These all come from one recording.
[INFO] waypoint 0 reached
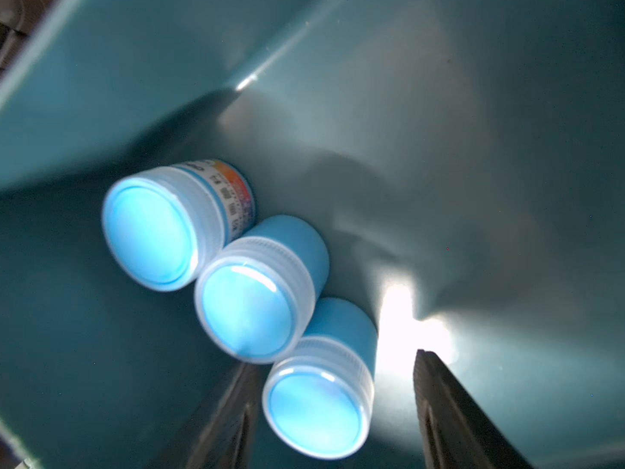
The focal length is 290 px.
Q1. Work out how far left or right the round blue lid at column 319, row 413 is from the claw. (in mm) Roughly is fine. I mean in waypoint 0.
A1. 6 mm to the left

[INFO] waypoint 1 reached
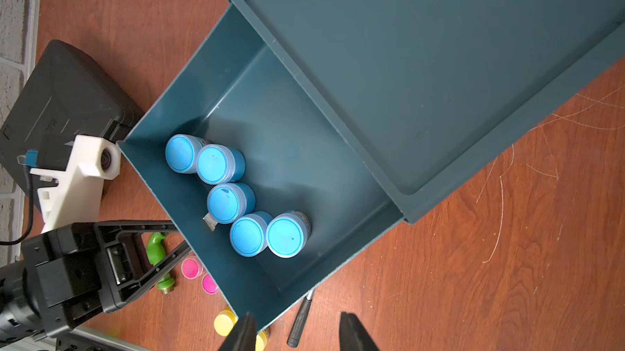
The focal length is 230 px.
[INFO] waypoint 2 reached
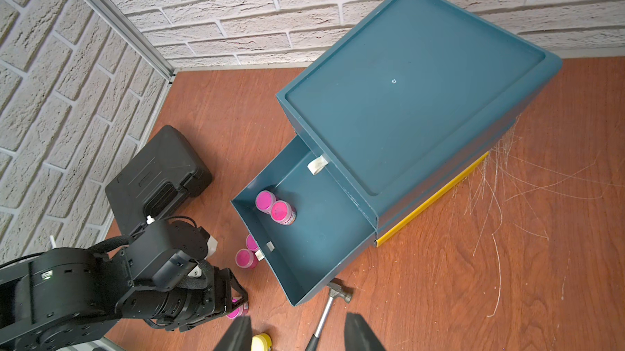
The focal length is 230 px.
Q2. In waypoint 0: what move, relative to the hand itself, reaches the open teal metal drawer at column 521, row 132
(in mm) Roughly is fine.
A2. 56 mm to the right; 67 mm up; 28 mm forward

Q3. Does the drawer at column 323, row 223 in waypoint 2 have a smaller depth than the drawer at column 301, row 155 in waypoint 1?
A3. no

